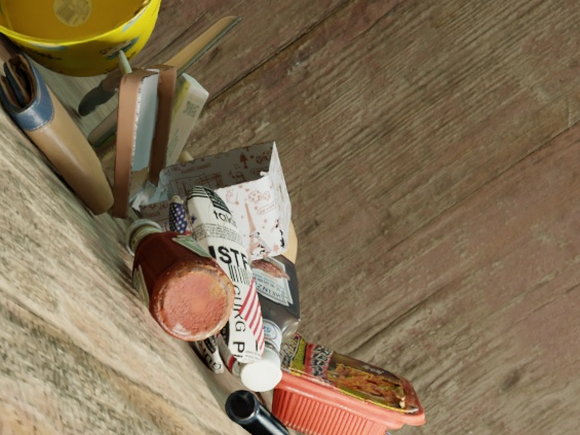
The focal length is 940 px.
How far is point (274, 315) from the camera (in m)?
0.872
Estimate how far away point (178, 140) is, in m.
1.089
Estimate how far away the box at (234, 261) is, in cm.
80.9
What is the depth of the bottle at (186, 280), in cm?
72.3
